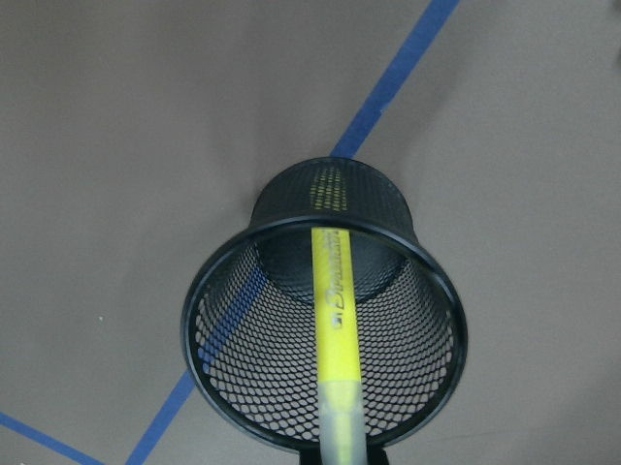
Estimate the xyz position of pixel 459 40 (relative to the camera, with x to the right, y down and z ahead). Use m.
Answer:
(0.064, -0.084, 0.194)

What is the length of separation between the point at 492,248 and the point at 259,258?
0.387 ft

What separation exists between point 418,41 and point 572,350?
0.182 m

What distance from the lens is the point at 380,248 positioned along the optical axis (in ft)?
0.743

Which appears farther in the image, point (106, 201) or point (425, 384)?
point (106, 201)

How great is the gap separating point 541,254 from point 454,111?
0.086 meters

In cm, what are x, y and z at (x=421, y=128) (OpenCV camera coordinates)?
(5.1, -4.9, 20.8)

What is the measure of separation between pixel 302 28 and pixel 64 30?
0.109 metres

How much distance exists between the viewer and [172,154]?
0.221 m

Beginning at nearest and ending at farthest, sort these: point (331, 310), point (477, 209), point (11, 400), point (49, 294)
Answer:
point (331, 310)
point (477, 209)
point (49, 294)
point (11, 400)

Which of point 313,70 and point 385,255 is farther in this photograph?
point 385,255

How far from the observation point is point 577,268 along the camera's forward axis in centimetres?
22.7

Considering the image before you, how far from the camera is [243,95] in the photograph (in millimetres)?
208

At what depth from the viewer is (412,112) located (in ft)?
0.676

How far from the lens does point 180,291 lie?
0.817 feet

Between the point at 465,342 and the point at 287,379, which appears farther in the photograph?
the point at 287,379

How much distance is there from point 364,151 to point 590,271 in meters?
0.131

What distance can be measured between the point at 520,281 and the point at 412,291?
0.228ft

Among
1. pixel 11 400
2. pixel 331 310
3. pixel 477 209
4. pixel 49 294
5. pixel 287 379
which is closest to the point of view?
pixel 331 310

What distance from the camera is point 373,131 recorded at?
0.210m

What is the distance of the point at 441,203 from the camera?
22.0 cm

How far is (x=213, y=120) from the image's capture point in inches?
8.41

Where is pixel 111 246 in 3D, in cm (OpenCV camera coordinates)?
(-10.7, 0.7, 24.2)
